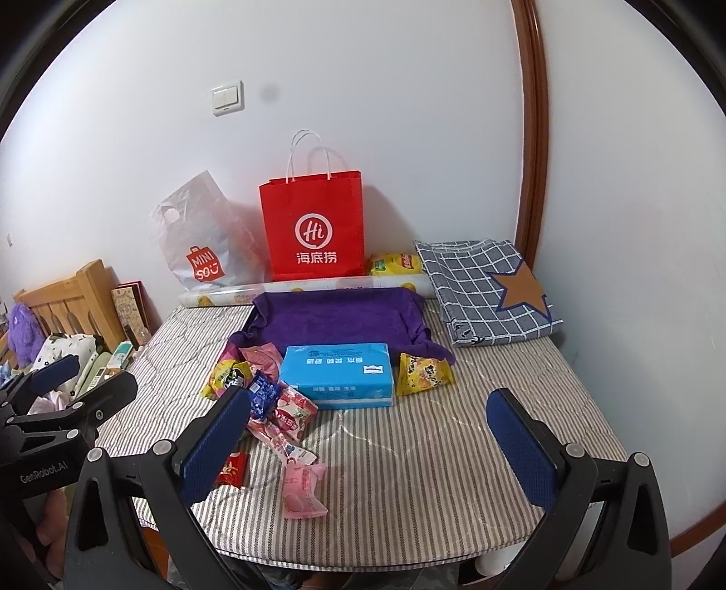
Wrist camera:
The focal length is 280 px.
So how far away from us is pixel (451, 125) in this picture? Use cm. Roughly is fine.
~57cm.

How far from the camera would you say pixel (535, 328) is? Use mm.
~489mm.

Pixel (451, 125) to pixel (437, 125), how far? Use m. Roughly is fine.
~0.04m.

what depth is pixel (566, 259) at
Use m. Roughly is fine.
~0.56m.

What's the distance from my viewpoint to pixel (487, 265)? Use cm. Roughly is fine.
~64cm.

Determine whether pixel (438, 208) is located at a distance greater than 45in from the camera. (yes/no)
No.

